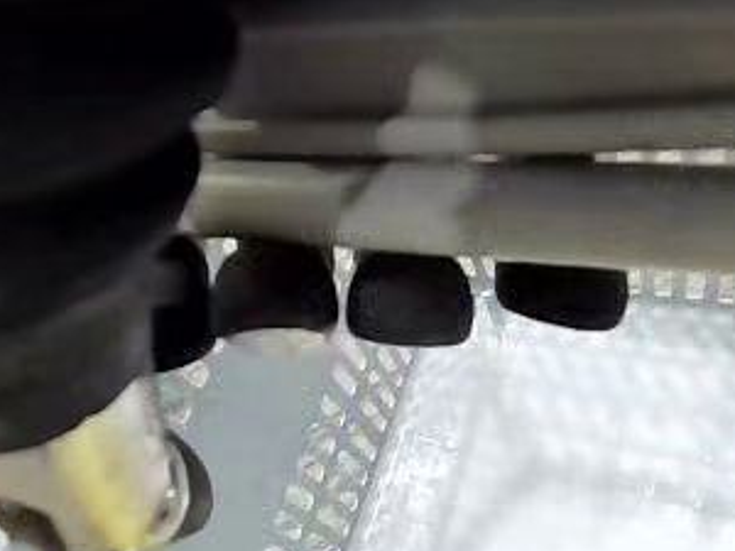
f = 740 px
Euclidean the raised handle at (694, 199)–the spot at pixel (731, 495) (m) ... 0.29
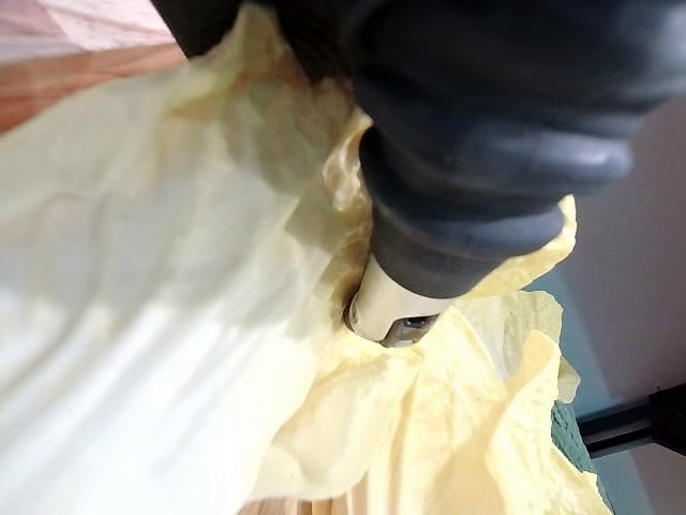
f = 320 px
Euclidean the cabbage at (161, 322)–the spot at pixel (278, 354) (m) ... 0.04
